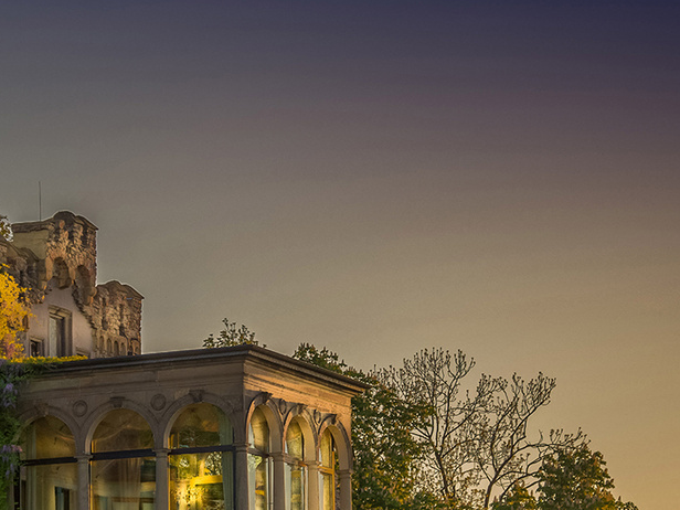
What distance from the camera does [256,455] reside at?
1373 inches

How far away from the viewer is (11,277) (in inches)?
1595

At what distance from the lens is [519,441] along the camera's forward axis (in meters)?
57.6

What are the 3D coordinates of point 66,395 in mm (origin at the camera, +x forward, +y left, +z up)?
(36325, 5180, -2670)

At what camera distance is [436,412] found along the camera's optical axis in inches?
2229

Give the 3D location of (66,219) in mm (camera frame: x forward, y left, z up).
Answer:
(44993, 6412, 841)

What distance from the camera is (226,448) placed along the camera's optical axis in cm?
3461

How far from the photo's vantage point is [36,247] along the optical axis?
43.6 metres

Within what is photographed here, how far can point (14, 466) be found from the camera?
36491mm

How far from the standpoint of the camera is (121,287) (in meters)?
47.2

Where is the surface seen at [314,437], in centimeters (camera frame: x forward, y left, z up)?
(3721, 50, -353)

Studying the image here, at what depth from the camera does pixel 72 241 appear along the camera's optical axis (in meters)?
45.0
